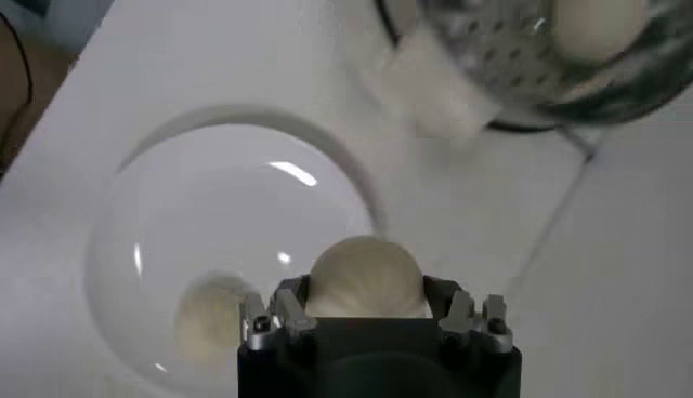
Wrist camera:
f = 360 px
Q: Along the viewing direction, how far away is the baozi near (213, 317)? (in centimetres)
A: About 39 cm.
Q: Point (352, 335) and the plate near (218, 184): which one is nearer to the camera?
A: Point (352, 335).
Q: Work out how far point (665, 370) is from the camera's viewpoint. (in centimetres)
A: About 58 cm.
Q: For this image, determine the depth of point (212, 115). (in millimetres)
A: About 389 mm.
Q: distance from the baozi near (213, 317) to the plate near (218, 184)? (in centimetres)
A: About 14 cm.
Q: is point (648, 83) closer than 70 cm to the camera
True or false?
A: True.
